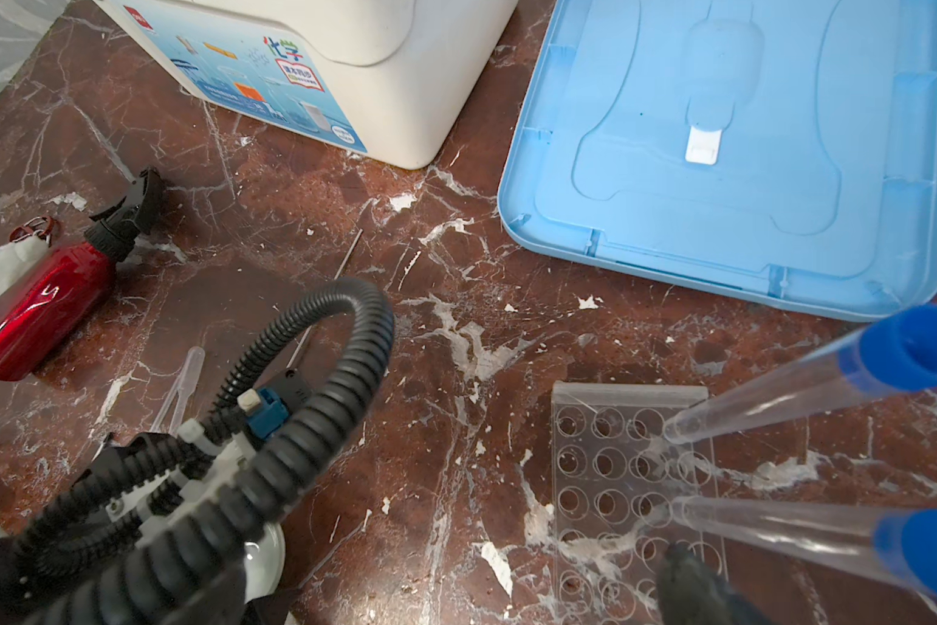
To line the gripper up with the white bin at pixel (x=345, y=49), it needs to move 4.9 cm left.
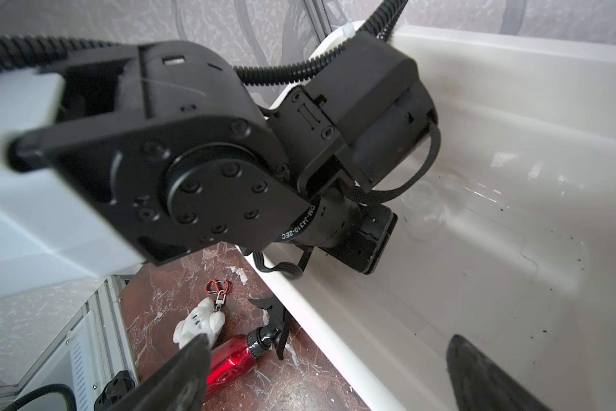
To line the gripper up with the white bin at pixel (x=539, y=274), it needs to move 22.4 cm right.
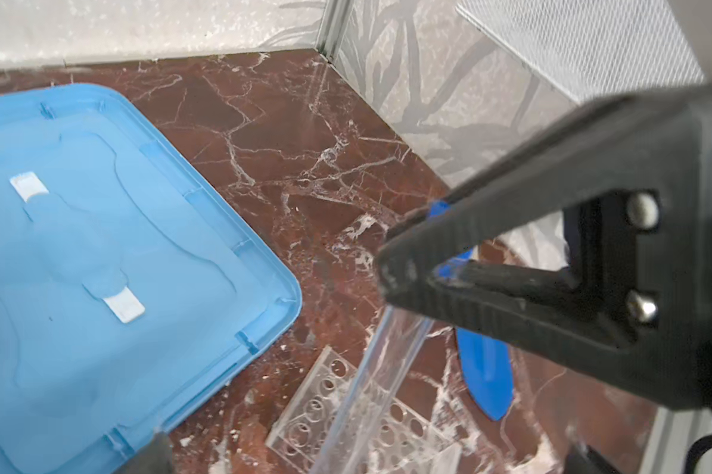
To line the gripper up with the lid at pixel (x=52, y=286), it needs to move 23.6 cm left.
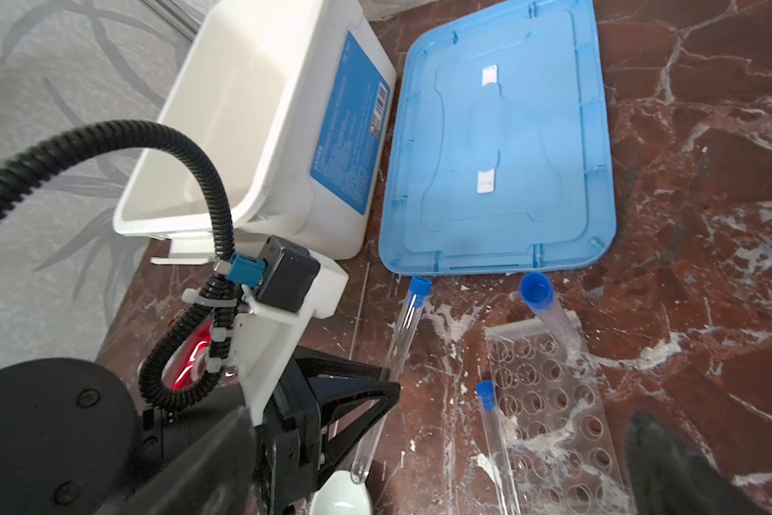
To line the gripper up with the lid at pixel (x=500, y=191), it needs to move 7.4 cm right.
